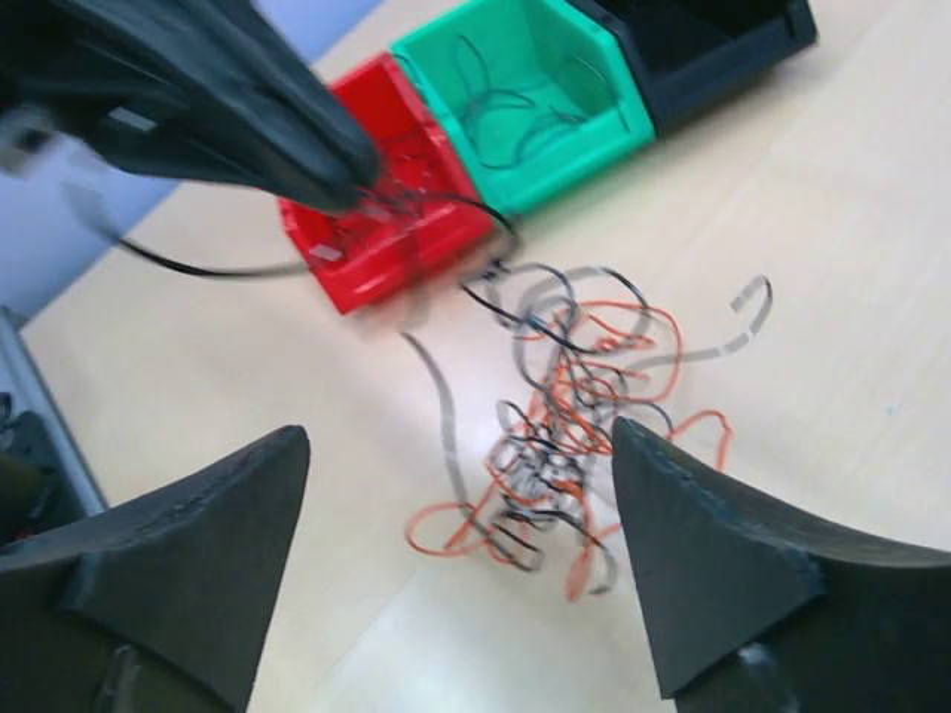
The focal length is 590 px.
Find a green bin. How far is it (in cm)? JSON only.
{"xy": [526, 82], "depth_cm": 50.1}
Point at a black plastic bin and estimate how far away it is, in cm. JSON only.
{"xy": [751, 37], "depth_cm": 37.9}
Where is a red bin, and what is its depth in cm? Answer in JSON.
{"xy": [410, 238], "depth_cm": 39.1}
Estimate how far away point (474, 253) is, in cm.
42.3
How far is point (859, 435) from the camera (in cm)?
27.6
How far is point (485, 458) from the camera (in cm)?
33.7
